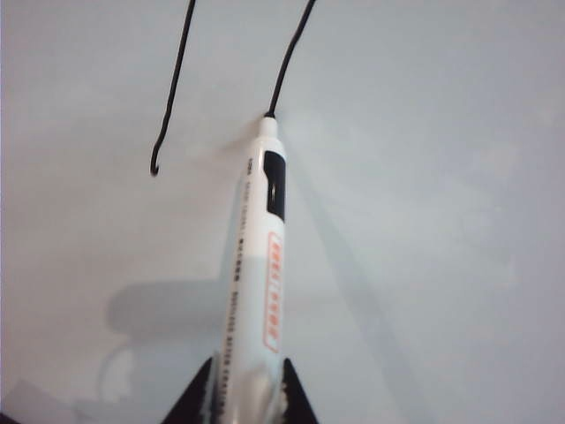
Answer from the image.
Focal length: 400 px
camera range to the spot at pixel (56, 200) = 22.1 centimeters.
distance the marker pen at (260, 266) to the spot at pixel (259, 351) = 2.4 centimeters.
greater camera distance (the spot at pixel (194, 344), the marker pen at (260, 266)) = The spot at pixel (194, 344).
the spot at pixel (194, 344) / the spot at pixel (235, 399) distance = 16.7 centimeters.
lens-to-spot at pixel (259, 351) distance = 9.5 centimeters.
